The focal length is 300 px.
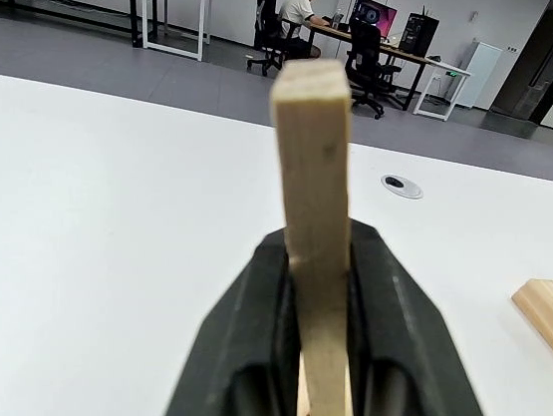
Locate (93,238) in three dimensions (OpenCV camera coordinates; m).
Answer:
(-0.129, 0.022, 0.228)

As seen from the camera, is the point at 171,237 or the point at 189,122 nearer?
the point at 171,237

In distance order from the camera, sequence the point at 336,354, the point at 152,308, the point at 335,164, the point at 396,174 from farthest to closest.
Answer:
the point at 396,174, the point at 152,308, the point at 336,354, the point at 335,164

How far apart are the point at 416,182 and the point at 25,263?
448 mm

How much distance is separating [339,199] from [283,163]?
13 millimetres

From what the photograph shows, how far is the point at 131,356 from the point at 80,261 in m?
0.080

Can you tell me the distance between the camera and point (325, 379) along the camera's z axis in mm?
85

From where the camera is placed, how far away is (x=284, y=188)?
2.39 inches

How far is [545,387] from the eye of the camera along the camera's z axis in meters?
0.193

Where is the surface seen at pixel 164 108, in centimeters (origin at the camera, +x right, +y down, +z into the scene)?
(-15.4, -13.9, 44.6)

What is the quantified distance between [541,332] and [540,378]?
52mm

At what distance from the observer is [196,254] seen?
0.767 feet

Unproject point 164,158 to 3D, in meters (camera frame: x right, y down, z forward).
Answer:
(-0.119, -0.053, 0.340)

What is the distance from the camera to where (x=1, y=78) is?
40.6cm

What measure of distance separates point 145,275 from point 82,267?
0.038m

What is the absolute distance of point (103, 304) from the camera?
18.8 centimetres

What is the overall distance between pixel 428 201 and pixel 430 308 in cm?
39.1

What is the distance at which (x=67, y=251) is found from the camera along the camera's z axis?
21.5cm

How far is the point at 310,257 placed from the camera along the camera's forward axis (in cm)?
6.5

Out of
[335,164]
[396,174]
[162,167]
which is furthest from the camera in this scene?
[396,174]

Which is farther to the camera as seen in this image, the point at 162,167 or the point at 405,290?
the point at 162,167

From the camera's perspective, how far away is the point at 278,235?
0.268 feet
